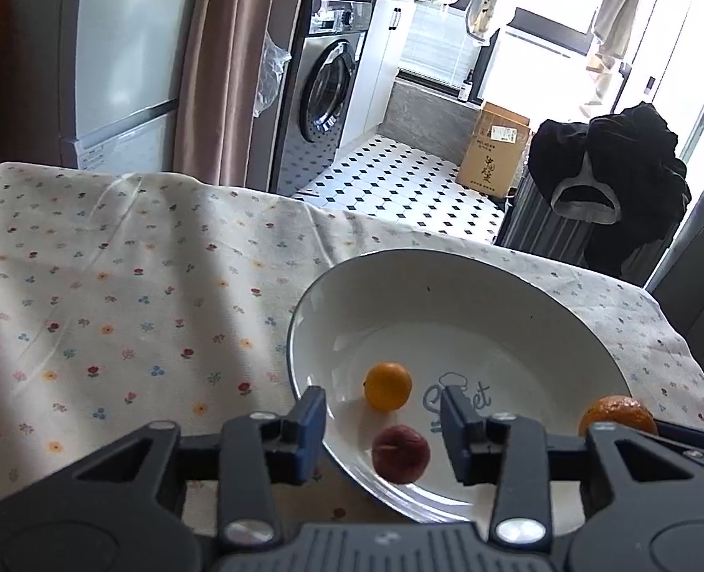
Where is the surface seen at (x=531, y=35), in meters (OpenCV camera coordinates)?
(0.945, -1.360, 2.098)

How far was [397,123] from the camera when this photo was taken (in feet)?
8.511

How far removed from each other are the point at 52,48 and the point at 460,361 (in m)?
0.848

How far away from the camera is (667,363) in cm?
32.9

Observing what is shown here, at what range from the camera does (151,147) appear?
0.966m

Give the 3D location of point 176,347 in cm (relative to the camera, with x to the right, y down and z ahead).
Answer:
(-9.9, 3.4, 24.6)

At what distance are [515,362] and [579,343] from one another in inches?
1.79

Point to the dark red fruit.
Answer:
(400, 453)

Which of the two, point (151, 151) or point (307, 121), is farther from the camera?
point (307, 121)

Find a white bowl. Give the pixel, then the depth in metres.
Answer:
(453,275), 0.308 metres

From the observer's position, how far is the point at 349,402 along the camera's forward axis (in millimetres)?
230

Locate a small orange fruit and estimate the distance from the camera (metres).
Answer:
(387,384), 0.228 metres

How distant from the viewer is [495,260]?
39.7 centimetres

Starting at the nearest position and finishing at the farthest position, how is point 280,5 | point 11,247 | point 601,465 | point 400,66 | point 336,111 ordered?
1. point 601,465
2. point 11,247
3. point 280,5
4. point 336,111
5. point 400,66

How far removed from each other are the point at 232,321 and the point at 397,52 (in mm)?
2416

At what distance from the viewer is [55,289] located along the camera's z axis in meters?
0.254

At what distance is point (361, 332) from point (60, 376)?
17.3cm

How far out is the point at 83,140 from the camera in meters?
0.748

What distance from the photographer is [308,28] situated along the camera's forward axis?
1.341 meters

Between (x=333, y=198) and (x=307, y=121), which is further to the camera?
(x=333, y=198)
